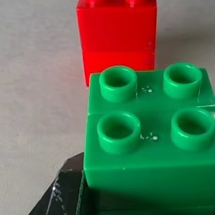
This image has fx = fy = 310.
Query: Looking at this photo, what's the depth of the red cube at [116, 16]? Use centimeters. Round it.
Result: 12 cm
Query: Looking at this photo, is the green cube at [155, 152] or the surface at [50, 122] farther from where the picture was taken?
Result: the surface at [50, 122]
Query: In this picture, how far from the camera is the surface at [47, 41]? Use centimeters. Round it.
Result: 18 cm
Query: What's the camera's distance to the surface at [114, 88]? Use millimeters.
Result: 83 mm
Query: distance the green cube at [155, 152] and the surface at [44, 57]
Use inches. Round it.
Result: 4 in
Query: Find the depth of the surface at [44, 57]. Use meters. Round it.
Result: 0.17 m
